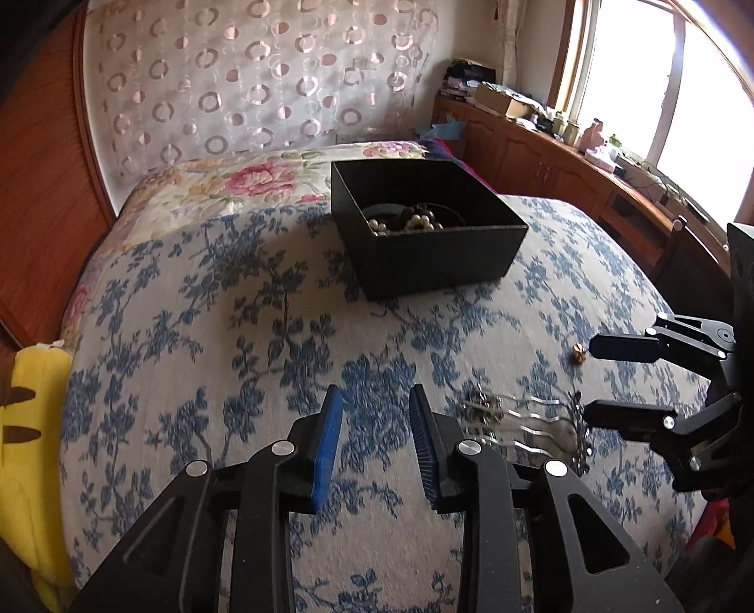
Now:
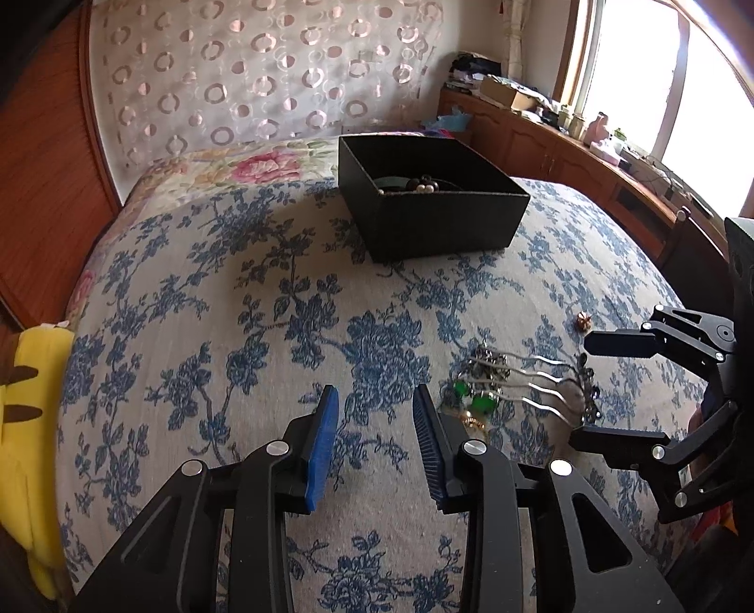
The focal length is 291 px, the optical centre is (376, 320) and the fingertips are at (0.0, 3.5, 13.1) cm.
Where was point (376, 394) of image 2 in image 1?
[371, 442]
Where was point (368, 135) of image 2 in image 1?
[360, 159]
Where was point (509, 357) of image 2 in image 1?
[503, 399]
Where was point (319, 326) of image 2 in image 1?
[314, 371]
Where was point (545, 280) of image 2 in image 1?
[542, 311]
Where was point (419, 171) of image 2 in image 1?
[413, 199]
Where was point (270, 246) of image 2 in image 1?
[262, 282]
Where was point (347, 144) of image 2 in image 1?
[339, 171]
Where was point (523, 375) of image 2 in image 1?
[516, 418]
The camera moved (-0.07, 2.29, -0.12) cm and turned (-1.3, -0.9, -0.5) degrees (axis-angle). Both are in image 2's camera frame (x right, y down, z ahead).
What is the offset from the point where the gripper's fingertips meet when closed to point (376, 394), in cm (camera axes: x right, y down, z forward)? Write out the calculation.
Same point in image 1: (371, 442)
Lens distortion: too large to triangulate
Estimated depth ~ 14.6 cm
Right of the camera = (x - centre x) * depth / focal length = (376 - 376) * 14.6 / 291 = 0.0 cm
Down from the camera = (y - centre y) * depth / focal length = (394 - 320) * 14.6 / 291 = 3.7 cm
Offset = (right, down, depth) - fingertips = (0.0, 3.7, 14.6) - (0.0, 3.5, 13.1) = (0.0, 0.2, 1.5) cm
Would closing now pinch that exact spot? maybe
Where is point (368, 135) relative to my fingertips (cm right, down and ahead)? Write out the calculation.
Same point in image 1: (360, 159)
Lens distortion: too large to triangulate
Estimated depth ~ 23.4 cm
Right of the camera ~ -0.8 cm
Down from the camera ~ -17.5 cm
Offset = (right, down, depth) - fingertips = (-0.8, -17.5, 23.4) - (0.0, 3.5, 13.1) = (-0.8, -21.0, 10.3) cm
Would closing now pinch that exact spot? no
